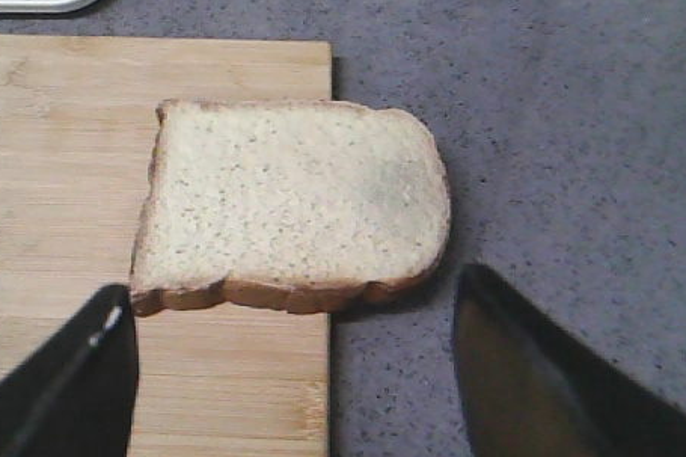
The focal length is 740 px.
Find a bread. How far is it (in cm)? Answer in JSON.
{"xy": [293, 205], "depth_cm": 33.3}
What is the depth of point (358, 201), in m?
0.334
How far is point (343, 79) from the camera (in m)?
0.427
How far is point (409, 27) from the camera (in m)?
0.452
